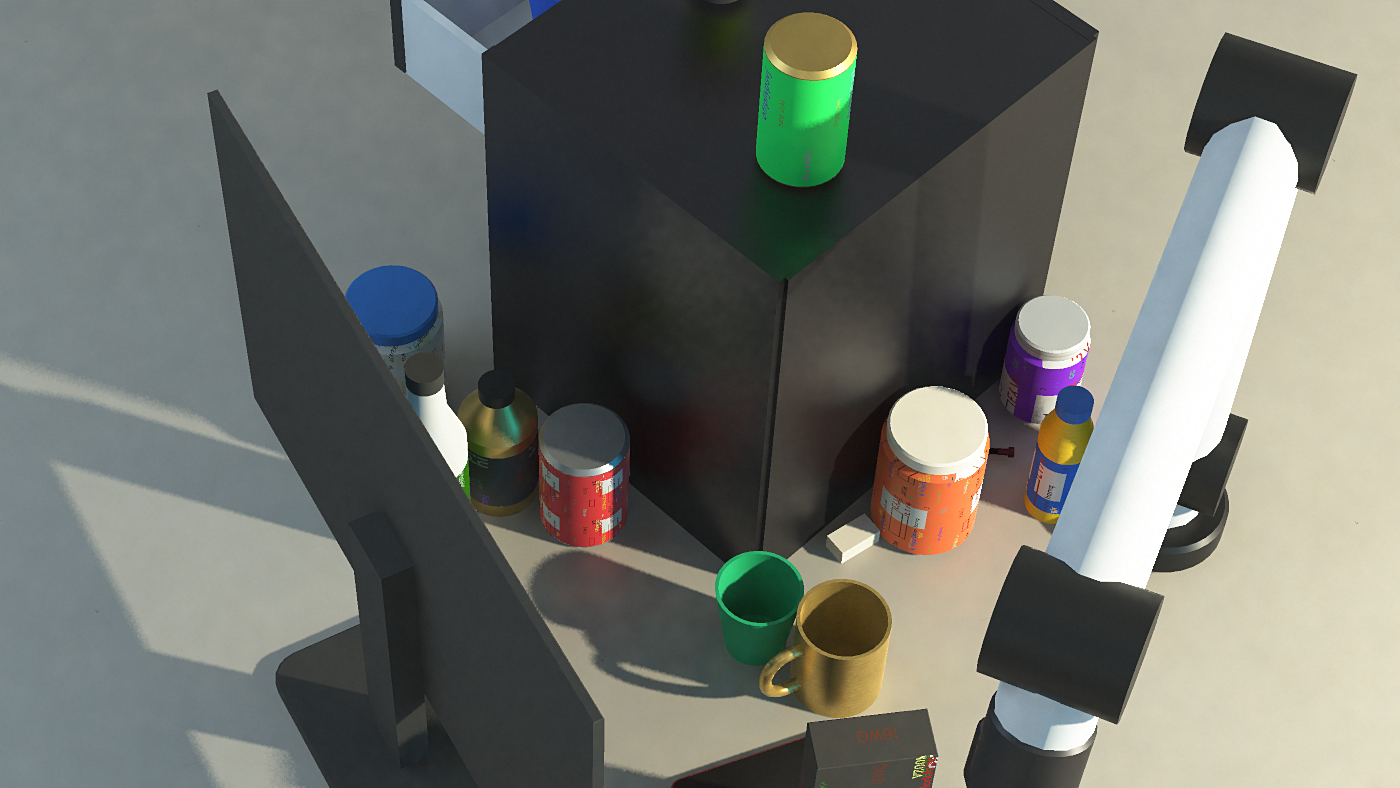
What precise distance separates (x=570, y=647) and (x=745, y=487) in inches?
7.87

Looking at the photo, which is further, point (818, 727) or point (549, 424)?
point (549, 424)

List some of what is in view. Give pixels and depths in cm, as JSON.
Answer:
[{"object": "cup", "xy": [757, 605], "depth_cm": 227.6}, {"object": "bottle", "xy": [501, 445], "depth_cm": 225.9}]

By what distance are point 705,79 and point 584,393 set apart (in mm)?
338

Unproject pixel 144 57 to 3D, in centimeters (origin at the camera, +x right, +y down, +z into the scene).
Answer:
(-52.6, -31.9, 263.9)

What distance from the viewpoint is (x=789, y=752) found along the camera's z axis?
2.202 m

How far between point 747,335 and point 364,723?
1.470 ft

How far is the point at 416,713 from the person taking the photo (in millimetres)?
2128

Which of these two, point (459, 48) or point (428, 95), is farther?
point (428, 95)

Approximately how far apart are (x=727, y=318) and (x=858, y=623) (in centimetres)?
31.4

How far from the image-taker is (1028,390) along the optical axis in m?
2.377

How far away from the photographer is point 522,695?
1.829 m

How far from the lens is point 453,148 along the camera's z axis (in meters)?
2.584

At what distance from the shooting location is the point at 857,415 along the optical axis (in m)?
2.246

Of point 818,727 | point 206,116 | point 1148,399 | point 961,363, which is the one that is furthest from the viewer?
point 206,116

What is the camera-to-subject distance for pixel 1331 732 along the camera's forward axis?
224.0 centimetres

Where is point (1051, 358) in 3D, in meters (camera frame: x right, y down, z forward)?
(0.295, -0.030, 2.339)

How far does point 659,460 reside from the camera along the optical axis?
2296 millimetres
